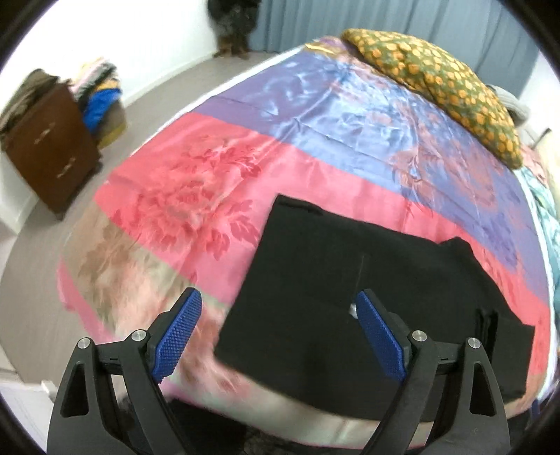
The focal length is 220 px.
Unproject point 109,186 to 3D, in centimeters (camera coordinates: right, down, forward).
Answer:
(-24.5, -6.6, 23.9)

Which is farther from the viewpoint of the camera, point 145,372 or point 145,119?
point 145,119

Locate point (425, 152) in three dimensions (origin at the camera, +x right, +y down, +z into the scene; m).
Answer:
(0.334, -0.179, 0.377)

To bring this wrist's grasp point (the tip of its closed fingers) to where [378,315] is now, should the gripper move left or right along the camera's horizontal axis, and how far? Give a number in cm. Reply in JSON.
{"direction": "right", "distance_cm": 4.4}

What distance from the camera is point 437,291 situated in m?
0.195

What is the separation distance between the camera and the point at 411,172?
32.6 centimetres

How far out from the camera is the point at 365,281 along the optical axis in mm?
186

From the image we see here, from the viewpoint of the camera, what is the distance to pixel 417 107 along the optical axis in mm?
517

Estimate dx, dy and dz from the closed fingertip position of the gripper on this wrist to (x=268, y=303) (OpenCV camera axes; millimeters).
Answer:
(-7, 23, 34)

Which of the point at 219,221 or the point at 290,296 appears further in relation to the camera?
the point at 219,221

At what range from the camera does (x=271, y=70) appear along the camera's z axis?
0.462 metres

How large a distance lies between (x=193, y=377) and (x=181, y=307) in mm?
115

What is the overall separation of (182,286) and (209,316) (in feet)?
0.129

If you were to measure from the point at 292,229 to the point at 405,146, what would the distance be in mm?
357

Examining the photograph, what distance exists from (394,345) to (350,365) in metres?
0.120

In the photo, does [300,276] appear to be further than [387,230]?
No

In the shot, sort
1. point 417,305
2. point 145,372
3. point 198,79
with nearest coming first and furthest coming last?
point 145,372 < point 417,305 < point 198,79

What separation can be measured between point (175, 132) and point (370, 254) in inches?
13.24

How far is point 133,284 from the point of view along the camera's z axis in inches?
7.08

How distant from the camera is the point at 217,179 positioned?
25.6 cm

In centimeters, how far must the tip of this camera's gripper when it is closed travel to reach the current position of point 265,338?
5.4

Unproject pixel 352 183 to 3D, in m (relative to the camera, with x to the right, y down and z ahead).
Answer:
(0.108, -0.068, 0.288)

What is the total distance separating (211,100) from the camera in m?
0.356

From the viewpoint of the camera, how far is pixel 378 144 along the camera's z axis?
1.150 feet

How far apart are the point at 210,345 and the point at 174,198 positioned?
0.171 metres

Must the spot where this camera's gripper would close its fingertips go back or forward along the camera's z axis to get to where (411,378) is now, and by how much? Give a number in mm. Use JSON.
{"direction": "back", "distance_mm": 86}

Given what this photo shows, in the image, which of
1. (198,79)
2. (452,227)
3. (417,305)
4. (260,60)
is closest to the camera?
(417,305)
